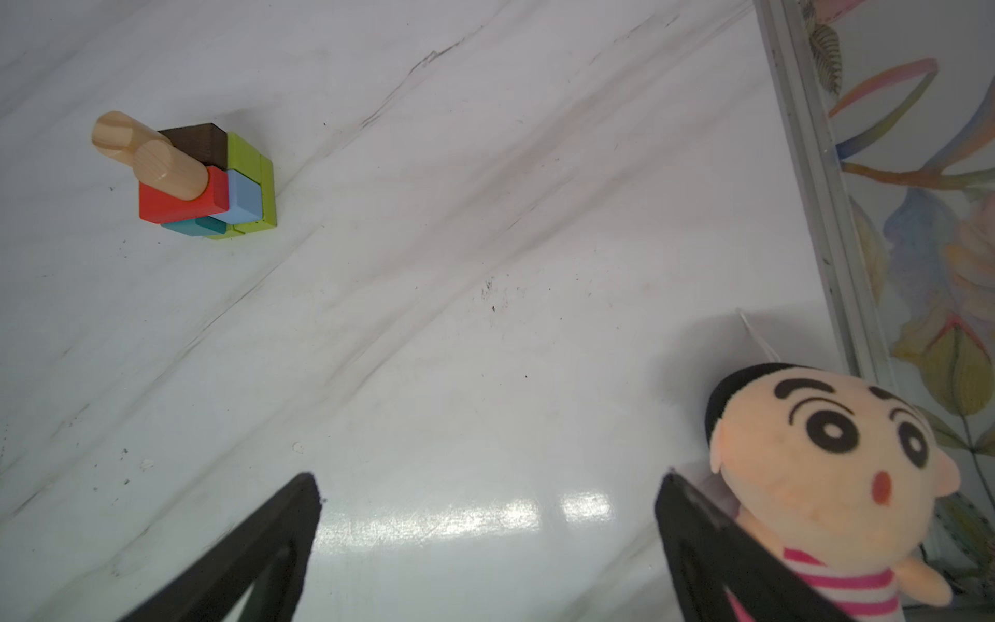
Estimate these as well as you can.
**If the dark-brown block located at column 202, row 141 were perfectly sharp in this shot, would any blur on the pink plush doll come from it being in front of the focus or behind the focus?**
In front of the focus

**Measured horizontally, which is nearer the right border of the photo: the pink plush doll or the dark-brown block located at column 202, row 141?**
The pink plush doll

**To place a cup beside the pink plush doll on the side away from the dark-brown block located at column 202, row 141, should it go left or right of the pink plush doll in the image?**
Right

**If detections are sorted by top-left-origin y in descending order, which comes first, the light-blue cube located at column 243, row 212 or the pink plush doll?**
The pink plush doll

**Sorting items by how far they are from the camera, farthest first, does the dark-brown block located at column 202, row 141 come after the pink plush doll?**
No

